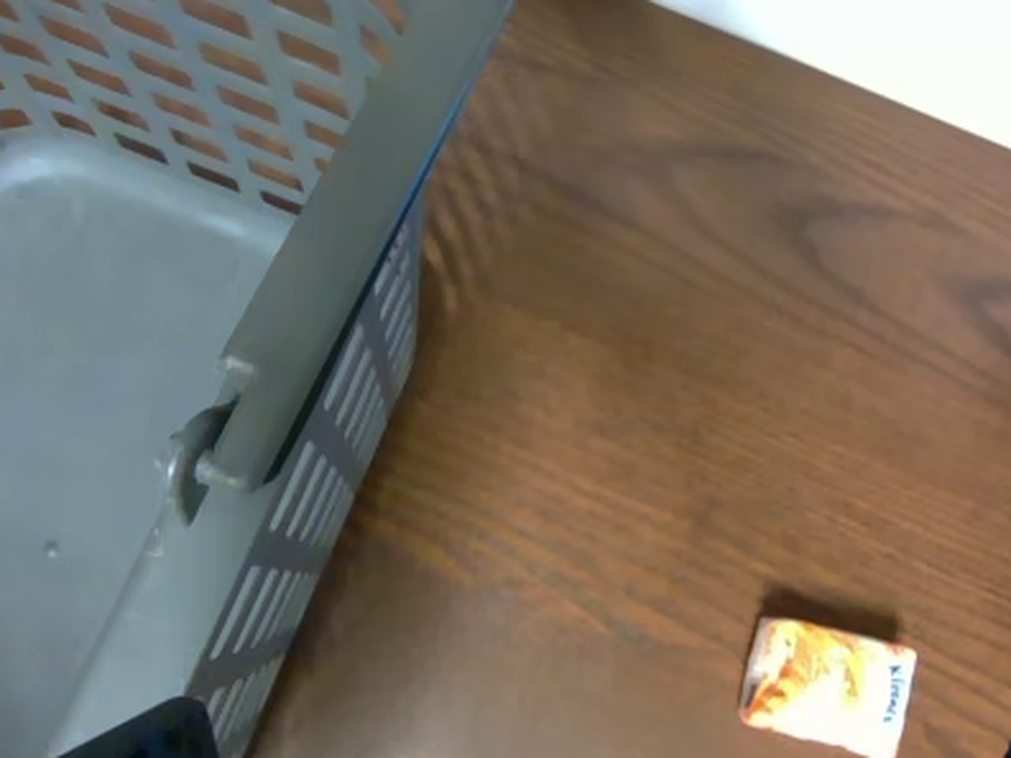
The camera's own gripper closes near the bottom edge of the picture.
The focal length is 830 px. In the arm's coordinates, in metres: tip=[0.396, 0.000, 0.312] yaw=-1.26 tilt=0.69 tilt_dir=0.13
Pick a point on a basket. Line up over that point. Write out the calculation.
Basket: at (103, 312)
Where the gripper would land: (508, 668)
Offset right in the picture ≈ -0.201 m
Offset up in the picture ≈ 0.166 m
Picture right, in the arm's axes = (cos(yaw), sin(yaw)) = (cos(-1.26), sin(-1.26)) = (0.306, -0.952)
Picture up, in the arm's axes = (-sin(yaw), cos(yaw)) = (0.952, 0.306)
Move = offset right * picture right + offset up * picture up = -0.201 * (0.306, -0.952) + 0.166 * (0.952, 0.306) = (0.097, 0.242) m
New position = tip + move = (0.396, 0.000) + (0.097, 0.242) = (0.493, 0.242) m
Distance to move = sqrt(0.097^2 + 0.242^2) = 0.261 m
Lined up already (within 0.02 m)? 0.261 >= 0.02, so no
